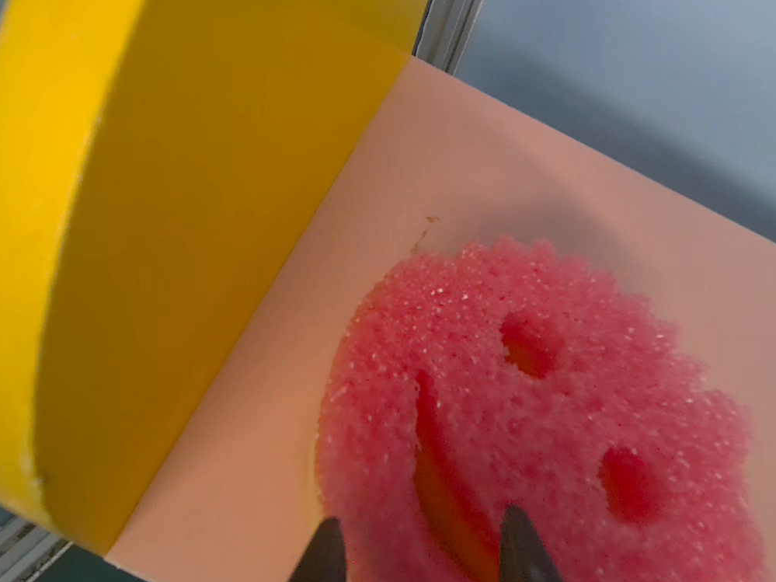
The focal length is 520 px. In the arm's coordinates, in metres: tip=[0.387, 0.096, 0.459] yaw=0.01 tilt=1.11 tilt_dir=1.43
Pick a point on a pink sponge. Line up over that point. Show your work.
Pink sponge: at (516, 388)
Spot straight below the gripper: (400, 548)
Error right in the image ≈ 0.026 m
Error up in the image ≈ 0.032 m
Image right, in the arm's axes = (cos(yaw), sin(yaw)) = (cos(0.01), sin(0.01)) = (1.000, 0.010)
Image up, in the arm's axes = (-sin(yaw), cos(yaw)) = (-0.010, 1.000)
Move = error right × image right + error up × image up = 0.026 × (1.000, 0.010) + 0.032 × (-0.010, 1.000) = (0.026, 0.032) m
New position = tip + move = (0.387, 0.096) + (0.026, 0.032) = (0.413, 0.128) m
Length of the move = √(0.026² + 0.032²) = 0.041 m
Lined up before moving (within 0.02 m)? 0.041 ≥ 0.02, so no
